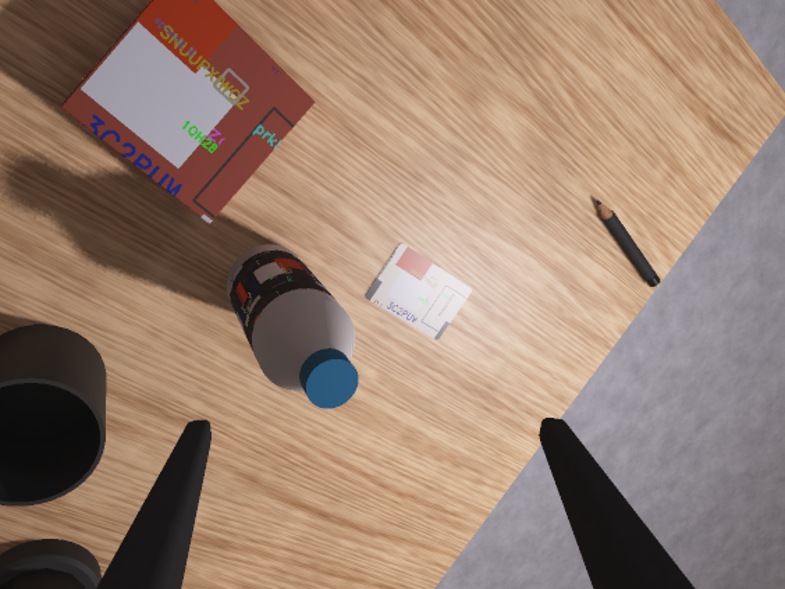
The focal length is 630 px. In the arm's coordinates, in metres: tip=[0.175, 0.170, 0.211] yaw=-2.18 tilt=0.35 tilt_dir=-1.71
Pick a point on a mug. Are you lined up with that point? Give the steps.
Mug: at (22, 421)
Going straight down, the gripper lands at: (202, 175)
Gap right in the picture ~ -0.132 m
Gap up in the picture ~ -0.178 m
Picture right, in the arm's axes = (cos(yaw), sin(yaw)) = (cos(-2.18), sin(-2.18)) = (-0.572, -0.820)
Picture up, in the arm's axes = (-sin(yaw), cos(yaw)) = (0.820, -0.572)
Move = gap right * picture right + gap up * picture up = -0.132 * (-0.572, -0.820) + (-0.178) * (0.820, -0.572) = (-0.070, 0.210) m
New position = tip + move = (0.175, 0.170) + (-0.070, 0.210) = (0.105, 0.380) m
Length of the move = sqrt((-0.070)**2 + 0.210**2) = 0.221 m
Lined up (within 0.02 m)? 0.221 >= 0.02, so no
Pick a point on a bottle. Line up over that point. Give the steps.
Bottle: at (294, 325)
Going straight down, the gripper lands at: (202, 175)
Gap right in the picture ~ 0.038 m
Gap up in the picture ~ -0.075 m
Picture right, in the arm's axes = (cos(yaw), sin(yaw)) = (cos(-2.18), sin(-2.18)) = (-0.572, -0.820)
Picture up, in the arm's axes = (-sin(yaw), cos(yaw)) = (0.820, -0.572)
Move = gap right * picture right + gap up * picture up = 0.038 * (-0.572, -0.820) + (-0.075) * (0.820, -0.572) = (-0.083, 0.012) m
New position = tip + move = (0.175, 0.170) + (-0.083, 0.012) = (0.092, 0.182) m
Length of the move = sqrt((-0.083)**2 + 0.012**2) = 0.084 m
Lined up already (within 0.02 m)? 0.084 >= 0.02, so no
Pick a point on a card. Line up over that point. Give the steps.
Card: at (418, 291)
Going straight down, the gripper lands at: (202, 175)
Gap right in the picture ~ 0.178 m
Gap up in the picture ~ -0.119 m
Picture right, in the arm's axes = (cos(yaw), sin(yaw)) = (cos(-2.18), sin(-2.18)) = (-0.572, -0.820)
Picture up, in the arm's axes = (-sin(yaw), cos(yaw)) = (0.820, -0.572)
Move = gap right * picture right + gap up * picture up = 0.178 * (-0.572, -0.820) + (-0.119) * (0.820, -0.572) = (-0.199, -0.078) m
New position = tip + move = (0.175, 0.170) + (-0.199, -0.078) = (-0.024, 0.092) m
Length of the move = sqrt((-0.199)**2 + (-0.078)**2) = 0.214 m
Lined up already (within 0.02 m)? 0.214 >= 0.02, so no
